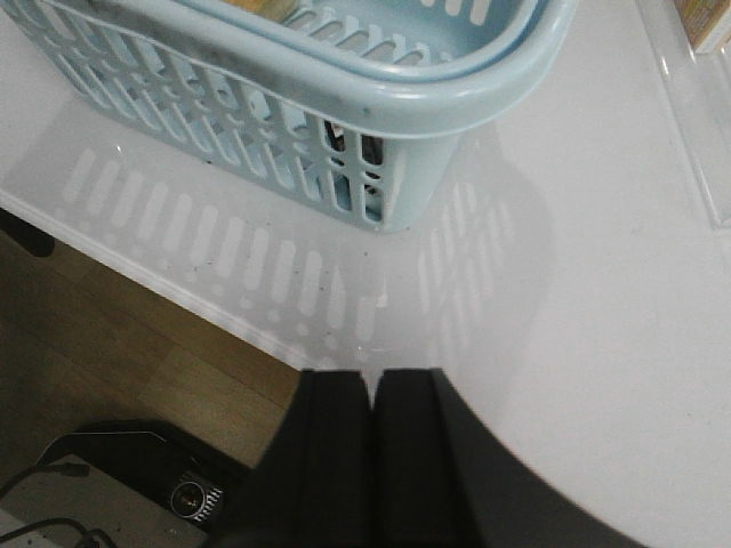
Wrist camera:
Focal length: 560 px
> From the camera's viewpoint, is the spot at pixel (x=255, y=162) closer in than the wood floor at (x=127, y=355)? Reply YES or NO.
YES
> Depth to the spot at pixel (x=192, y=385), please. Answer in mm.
About 1133 millimeters from the camera.
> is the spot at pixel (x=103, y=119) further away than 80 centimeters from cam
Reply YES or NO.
NO
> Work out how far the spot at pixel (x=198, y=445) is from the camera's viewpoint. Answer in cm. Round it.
The spot at pixel (x=198, y=445) sits about 109 centimeters away.
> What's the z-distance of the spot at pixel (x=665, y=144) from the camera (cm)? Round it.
40 centimeters or so.
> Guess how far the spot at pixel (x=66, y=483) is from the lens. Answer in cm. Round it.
I'd say 82 centimeters.
